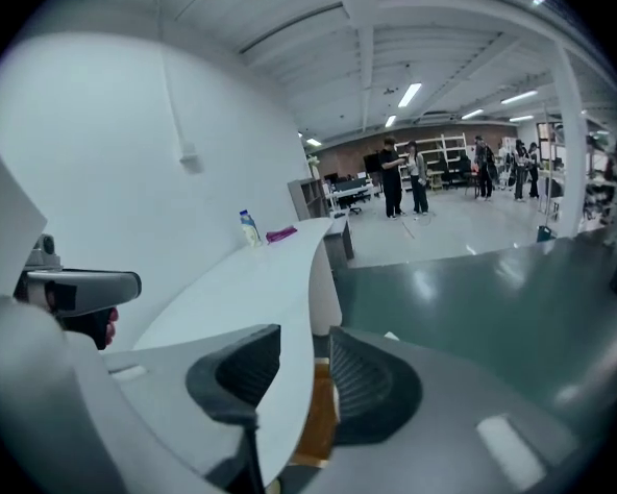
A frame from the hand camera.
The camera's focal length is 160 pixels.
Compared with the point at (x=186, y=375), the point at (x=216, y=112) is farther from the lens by 2.4 feet.
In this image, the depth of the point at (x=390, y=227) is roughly 9.7 feet.
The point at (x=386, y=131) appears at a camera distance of 14.4 feet.
